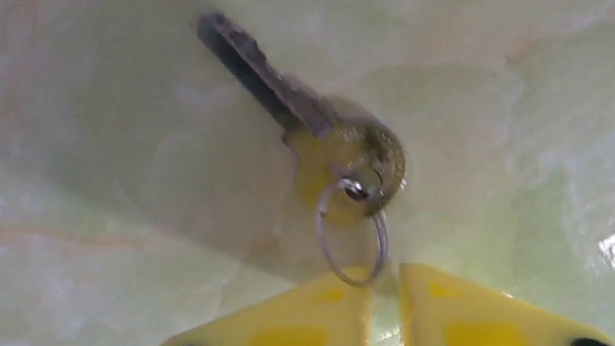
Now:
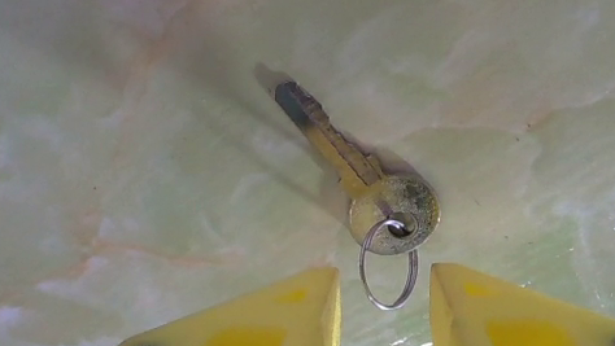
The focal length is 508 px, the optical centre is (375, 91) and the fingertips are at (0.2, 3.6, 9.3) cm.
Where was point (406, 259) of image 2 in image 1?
[370, 226]
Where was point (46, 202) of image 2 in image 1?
out of view
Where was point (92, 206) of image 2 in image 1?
out of view
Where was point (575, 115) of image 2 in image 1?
[563, 44]
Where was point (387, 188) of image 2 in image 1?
[342, 140]
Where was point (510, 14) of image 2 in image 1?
out of view
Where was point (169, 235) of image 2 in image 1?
[78, 213]
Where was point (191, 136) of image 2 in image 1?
[97, 88]
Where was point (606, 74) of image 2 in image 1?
out of view
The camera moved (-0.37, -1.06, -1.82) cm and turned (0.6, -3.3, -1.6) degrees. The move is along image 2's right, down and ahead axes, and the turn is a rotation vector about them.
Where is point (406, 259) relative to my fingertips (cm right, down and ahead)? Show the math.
Same point in image 1: (370, 226)
Lens distortion: small
With the camera's turn undone = (370, 226) rotated by (-0.6, 3.3, 1.6) degrees = (395, 232)
Shift in y = 232 − 259 = -27 px
Pixels from centre = 232 − 91 = 141 px
Depth = (focal length × move down − pixels from centre × move ahead) / shift = (508 × (-1.06) − 141 × (-1.82)) / (-27) = (-538.48 − (-256.62)) / (-27) = -281.86 / (-27) = 10.4 cm
Right of the camera = (x − centre x) × depth / focal length = (406 − 375) × 10.4 / 508 = 0.6 cm
Down from the camera = (y − centre y) × depth / focal length = (259 − 91) × 10.4 / 508 = 3.4 cm
Offset = (right, down, depth) − fingertips = (0.6, 3.4, 10.4) − (0.2, 3.6, 9.3) = (0.4, -0.2, 1.1) cm
Is that point where the fingertips would close? maybe
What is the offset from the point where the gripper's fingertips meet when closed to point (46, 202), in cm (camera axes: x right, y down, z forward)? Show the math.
Same point in image 1: out of view, so can't triangulate
Estimated depth ≈ 11.7 cm
Right of the camera = (x − centre x) × depth / focal length = (46 − 375) × 11.7 / 508 = -7.6 cm
Down from the camera = (y − centre y) × depth / focal length = (202 − 91) × 11.7 / 508 = 2.6 cm
Offset = (right, down, depth) − fingertips = (-7.6, 2.6, 11.7) − (0.2, 3.6, 9.3) = (-7.8, -1.0, 2.4) cm
Is that point where the fingertips would close? no
